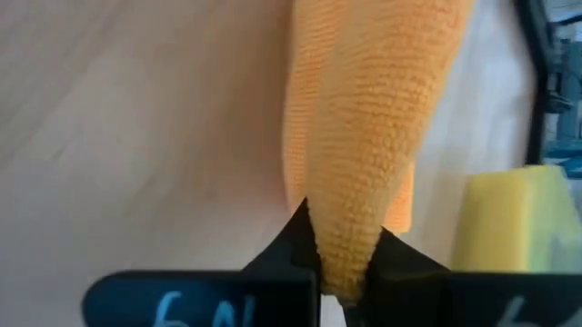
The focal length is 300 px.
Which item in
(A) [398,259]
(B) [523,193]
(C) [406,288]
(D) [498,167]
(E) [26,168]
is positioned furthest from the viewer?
(D) [498,167]

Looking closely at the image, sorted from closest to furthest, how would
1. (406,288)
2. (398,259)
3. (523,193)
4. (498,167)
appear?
(406,288), (398,259), (523,193), (498,167)

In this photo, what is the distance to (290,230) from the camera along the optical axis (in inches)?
3.04

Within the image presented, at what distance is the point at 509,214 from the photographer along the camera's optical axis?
251mm

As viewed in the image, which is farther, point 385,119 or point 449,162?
point 449,162

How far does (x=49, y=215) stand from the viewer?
0.296 ft

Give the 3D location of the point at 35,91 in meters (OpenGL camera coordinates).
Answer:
(-0.078, 0.022, -0.088)

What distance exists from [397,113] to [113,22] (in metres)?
0.10

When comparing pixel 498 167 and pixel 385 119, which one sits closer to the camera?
pixel 385 119

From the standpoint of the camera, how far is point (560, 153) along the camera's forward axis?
45.2 centimetres

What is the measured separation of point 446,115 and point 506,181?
80mm

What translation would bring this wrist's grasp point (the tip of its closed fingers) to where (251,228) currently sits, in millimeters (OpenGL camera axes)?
(-30, -11, -28)

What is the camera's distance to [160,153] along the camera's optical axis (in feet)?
0.37

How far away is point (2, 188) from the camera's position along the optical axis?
8.4cm

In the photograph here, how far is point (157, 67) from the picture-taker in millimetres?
111

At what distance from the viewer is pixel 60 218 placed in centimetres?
9.2

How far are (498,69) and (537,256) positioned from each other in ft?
0.81

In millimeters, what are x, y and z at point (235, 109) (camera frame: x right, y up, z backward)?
(-26, 24, -132)

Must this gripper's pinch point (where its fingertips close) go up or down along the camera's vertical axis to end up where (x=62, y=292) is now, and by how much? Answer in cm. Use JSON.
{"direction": "down", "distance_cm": 2.2}

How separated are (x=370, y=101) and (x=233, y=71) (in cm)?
7.8

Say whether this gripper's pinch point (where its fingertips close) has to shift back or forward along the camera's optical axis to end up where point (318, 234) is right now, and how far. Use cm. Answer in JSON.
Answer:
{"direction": "back", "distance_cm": 3.2}

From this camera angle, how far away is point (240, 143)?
0.13 meters

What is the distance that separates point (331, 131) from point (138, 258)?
83 mm

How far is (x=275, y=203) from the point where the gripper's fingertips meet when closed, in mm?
42

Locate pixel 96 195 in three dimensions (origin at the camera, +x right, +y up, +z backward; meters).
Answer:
(-0.066, -0.011, -0.098)

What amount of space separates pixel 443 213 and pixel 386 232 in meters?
0.23

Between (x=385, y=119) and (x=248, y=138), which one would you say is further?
(x=248, y=138)
